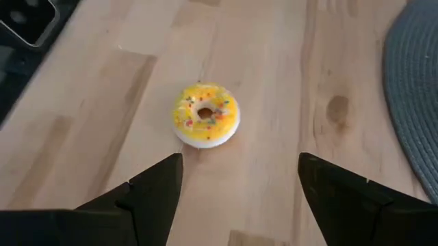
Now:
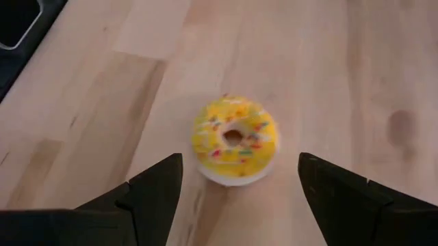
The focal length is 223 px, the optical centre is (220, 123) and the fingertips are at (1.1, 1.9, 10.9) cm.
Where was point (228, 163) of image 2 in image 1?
[199, 130]
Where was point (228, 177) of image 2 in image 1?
[199, 141]
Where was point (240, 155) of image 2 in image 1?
[207, 124]
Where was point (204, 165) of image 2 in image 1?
[182, 132]
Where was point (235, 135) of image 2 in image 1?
[207, 111]
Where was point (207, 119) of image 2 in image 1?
[184, 98]
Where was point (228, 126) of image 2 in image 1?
[201, 104]
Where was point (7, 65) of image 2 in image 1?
[30, 58]
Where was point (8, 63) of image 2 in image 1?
[31, 57]
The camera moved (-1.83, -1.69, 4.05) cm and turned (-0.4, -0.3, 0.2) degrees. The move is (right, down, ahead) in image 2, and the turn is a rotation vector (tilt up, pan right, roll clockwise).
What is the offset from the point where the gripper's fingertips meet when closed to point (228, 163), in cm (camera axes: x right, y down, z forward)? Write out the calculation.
Same point in image 1: (199, 130)
Lens distortion: small
Corrected for the turn = (199, 130) rotated by (0.4, 0.3, -0.2) degrees = (200, 129)
Parallax in y = 129 - 163 = -34 px
Pixels from centre = 129 - 123 = 6 px
Depth = (focal length * move down - pixels from centre * move ahead) / parallax = (223 * (-1.69) - 6 * 4.05) / (-34) = (-376.87 - 24.3) / (-34) = -401.17 / (-34) = 11.8 cm
Right of the camera = (x - centre x) * depth / focal length = (228 - 220) * 11.8 / 223 = 0.4 cm
Down from the camera = (y - centre y) * depth / focal length = (163 - 123) * 11.8 / 223 = 2.1 cm
From the fingertips = (right, down, depth) - fingertips = (0.4, 2.1, 11.8) - (1.1, 1.9, 10.9) = (-0.7, 0.2, 0.9) cm
Between the fingers? maybe
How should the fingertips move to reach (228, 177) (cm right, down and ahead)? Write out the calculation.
Same point in image 1: (199, 141)
Lens distortion: small
Corrected for the turn = (199, 141) rotated by (0.4, 0.3, -0.2) degrees = (200, 139)
Parallax in y = 139 - 177 = -38 px
Pixels from centre = 139 - 123 = 16 px
Depth = (focal length * move down - pixels from centre * move ahead) / parallax = (223 * (-1.69) - 16 * 4.05) / (-38) = (-376.87 - 64.8) / (-38) = -441.67 / (-38) = 11.6 cm
Right of the camera = (x - centre x) * depth / focal length = (228 - 220) * 11.6 / 223 = 0.4 cm
Down from the camera = (y - centre y) * depth / focal length = (177 - 123) * 11.6 / 223 = 2.8 cm
From the fingertips = (right, down, depth) - fingertips = (0.4, 2.8, 11.6) - (1.1, 1.9, 10.9) = (-0.7, 0.9, 0.7) cm
Between the fingers? maybe
